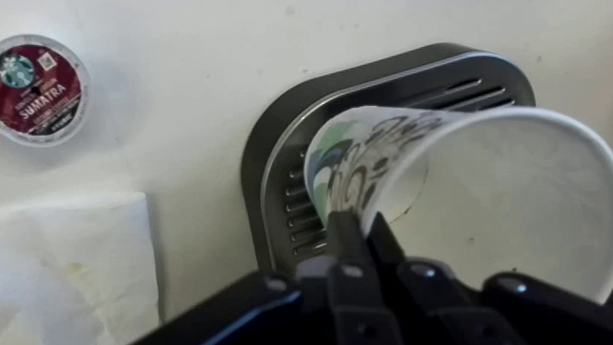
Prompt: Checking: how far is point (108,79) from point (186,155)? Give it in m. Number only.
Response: 0.06

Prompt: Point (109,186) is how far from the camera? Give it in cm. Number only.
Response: 31

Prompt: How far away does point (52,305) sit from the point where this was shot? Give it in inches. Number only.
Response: 12

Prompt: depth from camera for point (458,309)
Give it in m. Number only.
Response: 0.11

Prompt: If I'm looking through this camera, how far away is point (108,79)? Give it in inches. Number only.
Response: 11

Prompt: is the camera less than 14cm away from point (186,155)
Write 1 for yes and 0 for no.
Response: 0

